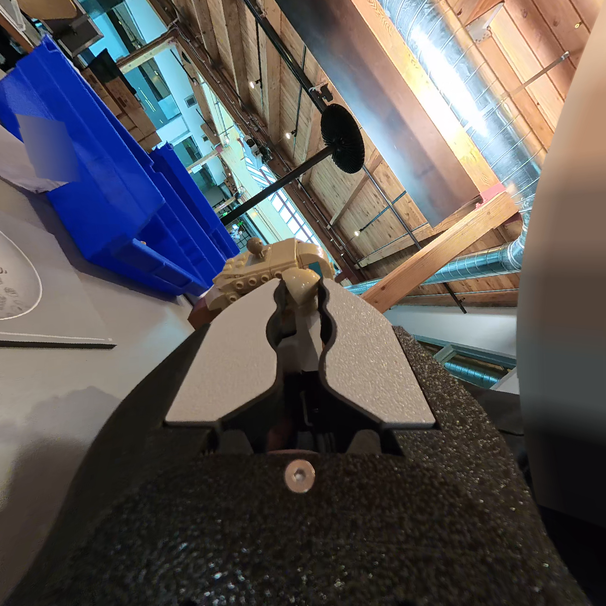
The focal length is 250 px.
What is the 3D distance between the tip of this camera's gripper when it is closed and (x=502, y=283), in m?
3.960

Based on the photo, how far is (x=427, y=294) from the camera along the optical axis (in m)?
4.730

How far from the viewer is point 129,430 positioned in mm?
60

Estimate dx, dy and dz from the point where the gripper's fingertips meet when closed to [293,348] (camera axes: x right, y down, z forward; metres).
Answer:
(-0.006, 0.042, 0.029)

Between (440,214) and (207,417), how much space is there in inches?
97.91

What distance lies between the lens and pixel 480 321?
3153 millimetres

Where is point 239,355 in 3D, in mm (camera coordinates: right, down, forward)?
(-20, 17, 81)

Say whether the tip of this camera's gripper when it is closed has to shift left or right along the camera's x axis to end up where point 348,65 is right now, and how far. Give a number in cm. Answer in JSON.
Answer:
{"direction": "right", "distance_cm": 36.4}

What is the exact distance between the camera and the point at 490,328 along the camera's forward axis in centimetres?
290.7

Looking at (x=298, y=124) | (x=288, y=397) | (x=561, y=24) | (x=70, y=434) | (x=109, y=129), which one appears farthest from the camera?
(x=298, y=124)

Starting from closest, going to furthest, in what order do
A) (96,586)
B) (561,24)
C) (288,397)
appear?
(96,586)
(288,397)
(561,24)

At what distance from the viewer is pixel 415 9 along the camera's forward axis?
150.0cm

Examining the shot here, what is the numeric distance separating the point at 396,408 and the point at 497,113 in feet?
7.181

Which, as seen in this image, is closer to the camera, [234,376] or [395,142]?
[234,376]

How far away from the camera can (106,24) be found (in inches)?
195.62

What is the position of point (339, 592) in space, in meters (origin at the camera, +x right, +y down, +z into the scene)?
(0.005, 0.042, 0.037)

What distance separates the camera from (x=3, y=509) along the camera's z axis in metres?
0.099

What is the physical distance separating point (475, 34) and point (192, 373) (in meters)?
2.936

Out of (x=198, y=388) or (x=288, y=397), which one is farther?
(x=288, y=397)

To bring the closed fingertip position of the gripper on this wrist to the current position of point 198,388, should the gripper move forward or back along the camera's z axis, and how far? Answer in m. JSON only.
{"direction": "back", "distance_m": 0.073}

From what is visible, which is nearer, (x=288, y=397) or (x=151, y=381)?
(x=151, y=381)

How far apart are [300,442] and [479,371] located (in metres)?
3.862

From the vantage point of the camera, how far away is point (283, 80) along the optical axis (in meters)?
4.518

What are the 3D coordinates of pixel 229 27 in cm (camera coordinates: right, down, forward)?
(-131.0, -494.4, 456.0)

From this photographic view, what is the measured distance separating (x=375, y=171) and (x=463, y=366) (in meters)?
3.171

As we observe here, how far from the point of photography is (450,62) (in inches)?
60.10

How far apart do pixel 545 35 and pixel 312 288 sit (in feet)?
9.313
